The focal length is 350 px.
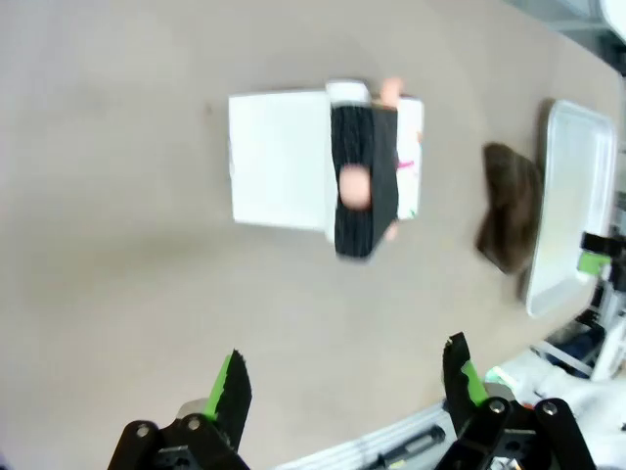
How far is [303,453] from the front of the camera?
0.414 meters

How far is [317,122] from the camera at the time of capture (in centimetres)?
24.1

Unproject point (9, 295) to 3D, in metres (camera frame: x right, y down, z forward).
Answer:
(-0.264, 0.048, 0.223)

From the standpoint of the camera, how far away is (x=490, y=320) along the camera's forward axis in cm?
50.8

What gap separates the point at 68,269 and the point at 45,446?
22.3 cm

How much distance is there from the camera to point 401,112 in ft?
0.881

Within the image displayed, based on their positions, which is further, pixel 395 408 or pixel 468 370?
pixel 395 408

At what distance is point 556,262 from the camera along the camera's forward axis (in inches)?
22.16

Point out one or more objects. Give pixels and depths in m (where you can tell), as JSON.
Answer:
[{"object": "doll", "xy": [364, 176]}, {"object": "cloth", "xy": [511, 206], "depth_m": 0.418}]

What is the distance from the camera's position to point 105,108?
22.7 centimetres

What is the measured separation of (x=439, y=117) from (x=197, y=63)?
25.7 centimetres

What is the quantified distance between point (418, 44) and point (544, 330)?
2.069 ft

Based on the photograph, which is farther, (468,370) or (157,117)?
(157,117)

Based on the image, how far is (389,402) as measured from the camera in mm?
456

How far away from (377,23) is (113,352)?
1.312 ft

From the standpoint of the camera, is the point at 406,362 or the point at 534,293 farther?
the point at 534,293

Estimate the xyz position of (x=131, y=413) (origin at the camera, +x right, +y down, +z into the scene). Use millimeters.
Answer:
(-186, 177, 299)

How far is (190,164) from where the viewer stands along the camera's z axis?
0.881ft
